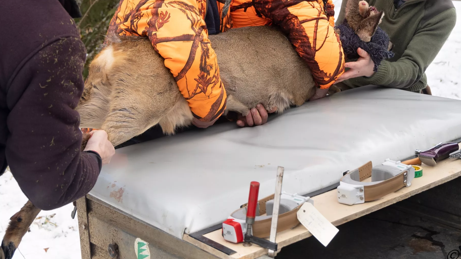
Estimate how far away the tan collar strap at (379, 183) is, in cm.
261.9
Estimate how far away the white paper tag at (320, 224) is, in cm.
227.0
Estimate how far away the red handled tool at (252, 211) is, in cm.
215.8
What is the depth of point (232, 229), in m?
2.193
